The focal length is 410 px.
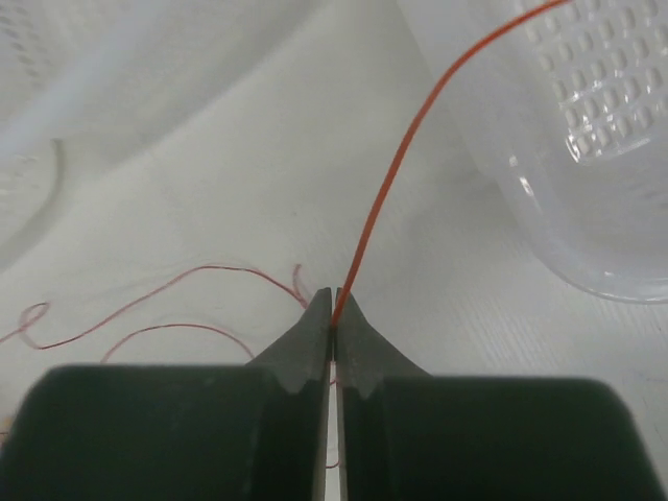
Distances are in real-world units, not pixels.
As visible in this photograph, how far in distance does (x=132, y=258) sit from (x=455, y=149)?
0.263 meters

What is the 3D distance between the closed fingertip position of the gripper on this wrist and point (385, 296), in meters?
0.124

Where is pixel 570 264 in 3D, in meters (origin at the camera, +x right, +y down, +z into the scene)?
(0.079, 0.003, 0.137)

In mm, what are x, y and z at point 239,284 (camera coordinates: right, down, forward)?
(-71, 21, 303)

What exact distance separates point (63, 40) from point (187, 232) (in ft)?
0.577

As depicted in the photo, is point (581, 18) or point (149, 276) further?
point (149, 276)

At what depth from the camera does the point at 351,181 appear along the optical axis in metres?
0.263

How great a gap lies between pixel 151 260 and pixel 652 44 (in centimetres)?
34.6

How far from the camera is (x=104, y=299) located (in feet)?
1.145

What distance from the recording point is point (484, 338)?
0.252 meters

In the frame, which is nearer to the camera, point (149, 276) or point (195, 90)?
point (195, 90)

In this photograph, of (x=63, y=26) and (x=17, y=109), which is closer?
(x=17, y=109)

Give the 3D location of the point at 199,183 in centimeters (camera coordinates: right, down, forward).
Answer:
(-10.0, -5.4, 30.0)

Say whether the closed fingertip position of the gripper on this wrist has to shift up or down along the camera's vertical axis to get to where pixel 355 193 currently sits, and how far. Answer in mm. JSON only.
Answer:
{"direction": "up", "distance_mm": 58}

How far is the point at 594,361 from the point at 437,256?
0.108 metres

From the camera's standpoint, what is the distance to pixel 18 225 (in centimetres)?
32.8

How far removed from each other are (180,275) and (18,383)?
0.800ft

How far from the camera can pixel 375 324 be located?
0.899 feet

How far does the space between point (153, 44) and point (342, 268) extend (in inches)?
6.47

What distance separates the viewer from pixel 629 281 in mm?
133

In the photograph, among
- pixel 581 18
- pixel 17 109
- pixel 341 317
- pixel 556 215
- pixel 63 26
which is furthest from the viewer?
pixel 63 26

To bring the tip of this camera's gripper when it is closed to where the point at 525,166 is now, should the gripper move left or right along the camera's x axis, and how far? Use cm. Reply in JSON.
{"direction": "right", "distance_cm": 6.7}

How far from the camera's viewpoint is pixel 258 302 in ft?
0.984

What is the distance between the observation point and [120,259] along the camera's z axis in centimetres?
33.6

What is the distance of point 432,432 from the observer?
0.101 feet

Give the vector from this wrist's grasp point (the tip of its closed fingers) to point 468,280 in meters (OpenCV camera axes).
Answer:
(0.083, -0.003, 0.100)

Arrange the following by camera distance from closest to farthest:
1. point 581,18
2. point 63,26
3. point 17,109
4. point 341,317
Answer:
point 341,317
point 581,18
point 17,109
point 63,26
